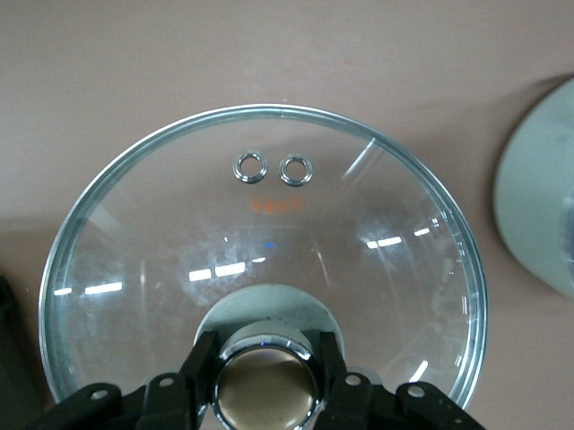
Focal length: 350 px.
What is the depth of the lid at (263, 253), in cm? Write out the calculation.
True size ~ 21.8 cm
Endpoints: (51, 250), (478, 257)
Size in pixels = sqrt((478 - 51)**2 + (257 - 250)**2) = 427 px
Depth = focal length * true size / size in pixels = 350 * 21.8 / 427 = 17.9 cm
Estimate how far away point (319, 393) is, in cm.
13.2
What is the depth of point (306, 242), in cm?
19.0
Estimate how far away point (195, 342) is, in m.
0.150
